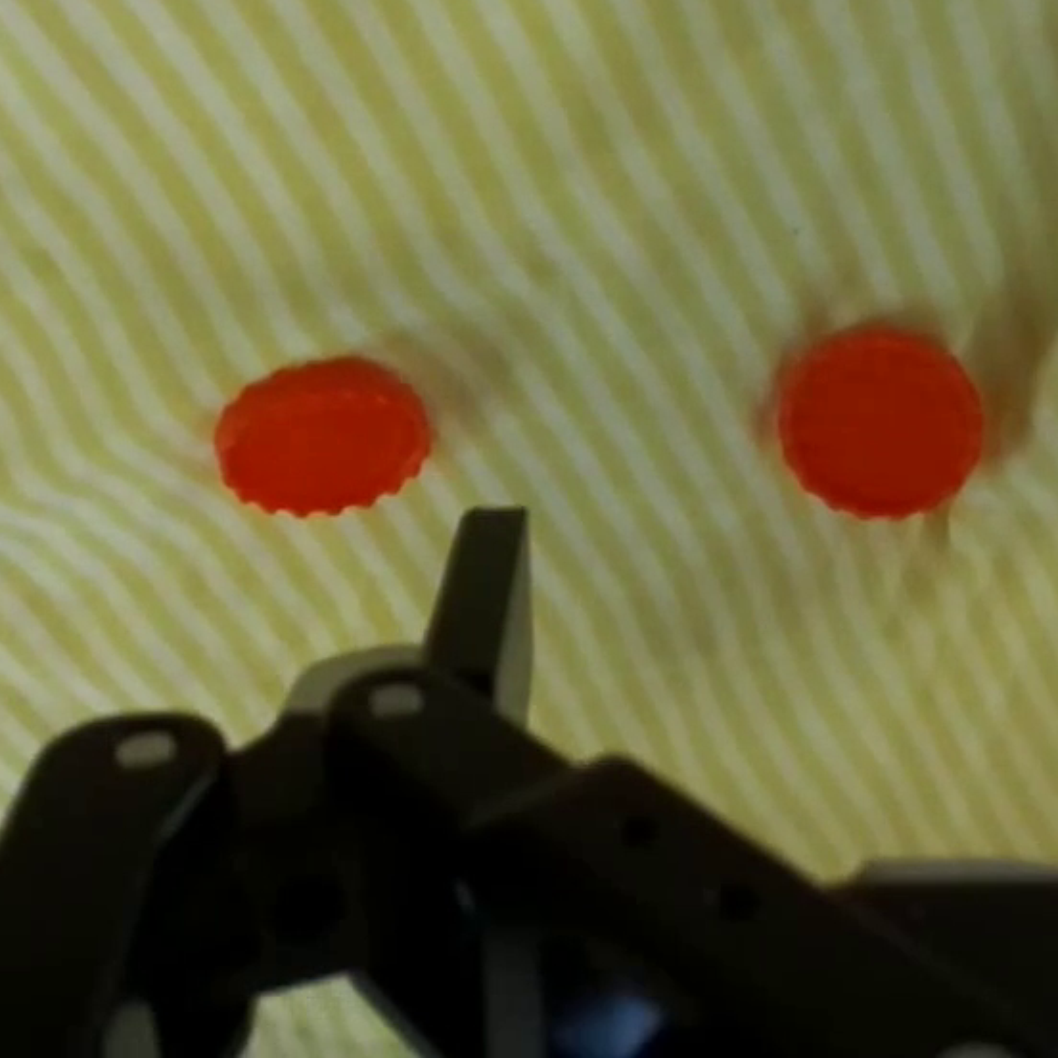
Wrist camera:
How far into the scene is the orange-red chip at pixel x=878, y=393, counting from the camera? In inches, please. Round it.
~8 inches
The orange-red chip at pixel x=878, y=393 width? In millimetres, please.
~31 millimetres
